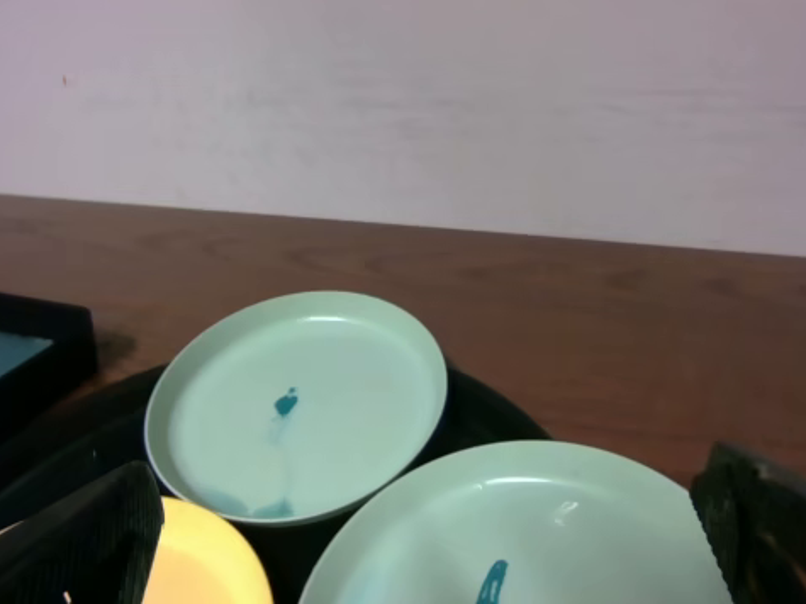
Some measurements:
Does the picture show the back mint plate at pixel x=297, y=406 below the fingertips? no
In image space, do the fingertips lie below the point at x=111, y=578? no
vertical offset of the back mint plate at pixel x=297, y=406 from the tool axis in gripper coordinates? down 140 millimeters
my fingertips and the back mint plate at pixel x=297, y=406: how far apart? about 272 millimeters
